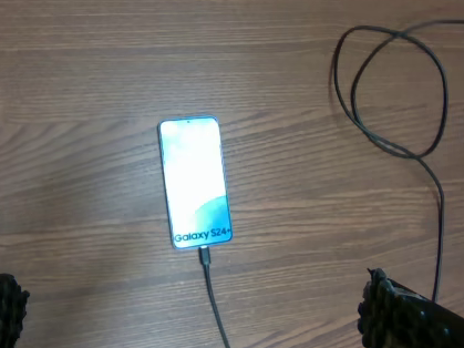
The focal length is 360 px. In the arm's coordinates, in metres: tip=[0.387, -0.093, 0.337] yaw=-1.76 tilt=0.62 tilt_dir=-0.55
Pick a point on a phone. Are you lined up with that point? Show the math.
Phone: pixel (191, 142)
Spot straight below the gripper: (123, 229)
Offset right in the image ≈ 0.078 m
Offset up in the image ≈ 0.105 m
Image right, in the arm's axes = (cos(yaw), sin(yaw)) = (cos(-1.76), sin(-1.76)) = (-0.188, -0.982)
Image up, in the arm's axes = (-sin(yaw), cos(yaw)) = (0.982, -0.188)
Move = offset right × image right + offset up × image up = 0.078 × (-0.188, -0.982) + 0.105 × (0.982, -0.188) = (0.088, -0.096) m
New position = tip + move = (0.387, -0.093) + (0.088, -0.096) = (0.475, -0.189) m
Length of the move = √(0.088² + (-0.096)²) = 0.130 m
Lined up (within 0.02 m)? 0.130 ≥ 0.02, so no
